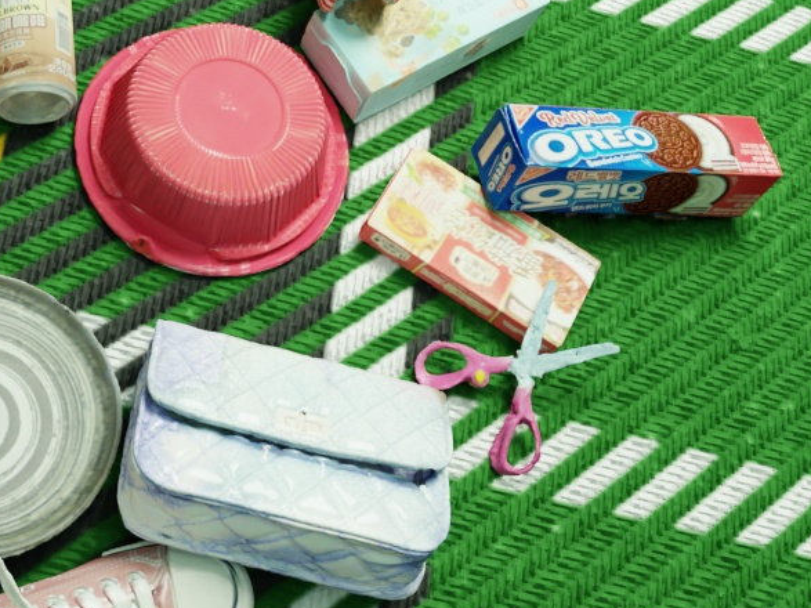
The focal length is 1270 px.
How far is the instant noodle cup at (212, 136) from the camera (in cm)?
85.5
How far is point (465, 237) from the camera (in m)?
0.857
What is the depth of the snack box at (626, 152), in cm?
88.9
